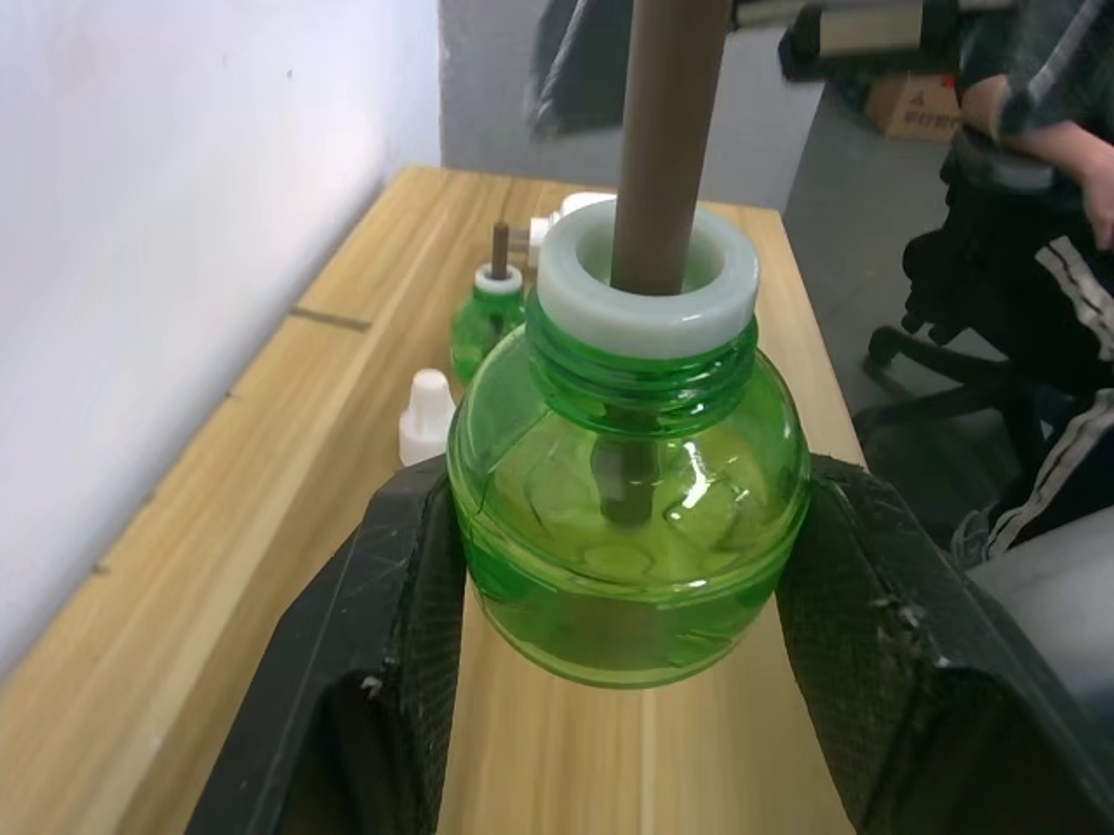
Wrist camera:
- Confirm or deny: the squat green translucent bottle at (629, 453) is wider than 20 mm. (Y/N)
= Y
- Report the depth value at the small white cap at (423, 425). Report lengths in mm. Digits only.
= 267
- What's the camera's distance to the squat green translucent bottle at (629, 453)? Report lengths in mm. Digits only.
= 69
